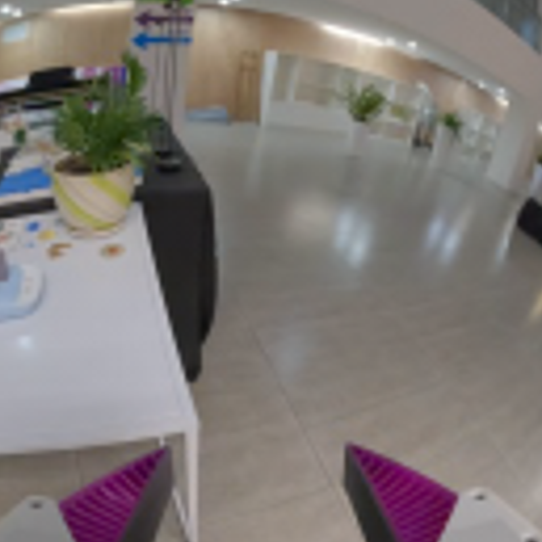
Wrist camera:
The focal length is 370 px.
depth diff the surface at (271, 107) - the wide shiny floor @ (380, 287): 3.47 metres
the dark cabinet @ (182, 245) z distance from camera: 1.09 metres
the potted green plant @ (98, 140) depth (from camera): 0.58 metres
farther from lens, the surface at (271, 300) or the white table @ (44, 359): The surface at (271, 300)
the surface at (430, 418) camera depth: 1.48 metres
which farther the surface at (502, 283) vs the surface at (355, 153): The surface at (355, 153)
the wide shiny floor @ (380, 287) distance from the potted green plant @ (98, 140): 2.06 metres
